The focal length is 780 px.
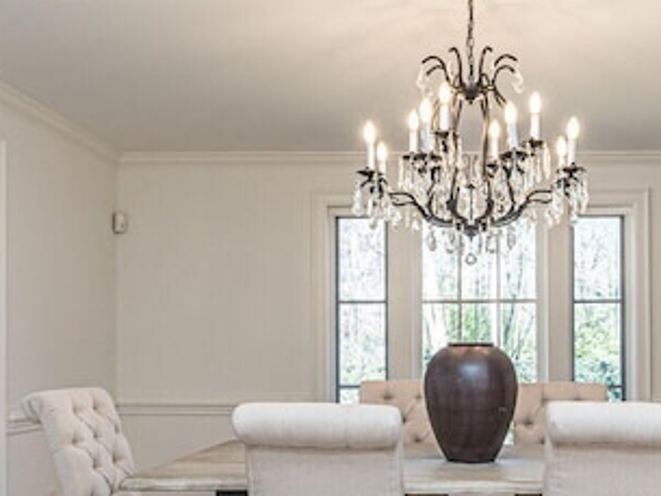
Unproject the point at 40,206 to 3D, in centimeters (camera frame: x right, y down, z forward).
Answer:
(-143, -18, 434)

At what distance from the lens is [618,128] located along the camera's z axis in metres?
4.19

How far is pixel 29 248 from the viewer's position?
13.8 ft

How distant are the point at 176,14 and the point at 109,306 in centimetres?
240

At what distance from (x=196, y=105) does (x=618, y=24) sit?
2.13 metres

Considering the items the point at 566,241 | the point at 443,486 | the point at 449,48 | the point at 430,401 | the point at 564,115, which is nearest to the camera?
the point at 443,486

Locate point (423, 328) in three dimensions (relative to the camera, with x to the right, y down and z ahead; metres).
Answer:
(0.58, 0.50, 4.82)

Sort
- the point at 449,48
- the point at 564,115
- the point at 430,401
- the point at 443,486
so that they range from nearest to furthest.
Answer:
the point at 443,486 → the point at 430,401 → the point at 449,48 → the point at 564,115

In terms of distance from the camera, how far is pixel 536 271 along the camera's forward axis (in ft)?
15.6

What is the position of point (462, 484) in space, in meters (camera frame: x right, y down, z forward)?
(0.35, 0.64, 2.04)

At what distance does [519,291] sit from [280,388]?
1.59 meters

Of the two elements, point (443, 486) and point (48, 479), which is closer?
point (443, 486)

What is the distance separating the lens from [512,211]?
2.56 meters

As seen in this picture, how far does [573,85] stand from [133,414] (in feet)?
10.7

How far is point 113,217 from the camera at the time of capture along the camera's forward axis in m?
5.12

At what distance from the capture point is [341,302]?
4.98m

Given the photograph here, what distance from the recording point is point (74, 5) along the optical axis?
3.10 metres

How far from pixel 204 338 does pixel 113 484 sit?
7.58 ft

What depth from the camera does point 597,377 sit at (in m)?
4.61

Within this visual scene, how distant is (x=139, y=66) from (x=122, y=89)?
37cm

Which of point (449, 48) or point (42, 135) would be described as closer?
point (449, 48)

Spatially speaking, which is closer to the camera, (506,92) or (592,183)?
(506,92)

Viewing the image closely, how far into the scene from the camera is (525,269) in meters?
4.78
